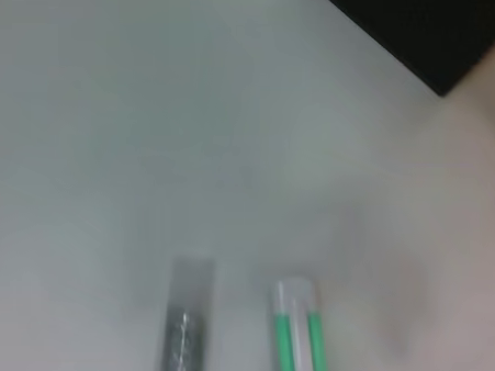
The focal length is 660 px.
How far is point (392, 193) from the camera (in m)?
0.240
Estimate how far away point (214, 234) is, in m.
0.243
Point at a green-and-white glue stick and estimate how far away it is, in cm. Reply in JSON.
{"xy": [299, 321], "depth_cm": 22.5}
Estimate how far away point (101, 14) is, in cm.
26.8
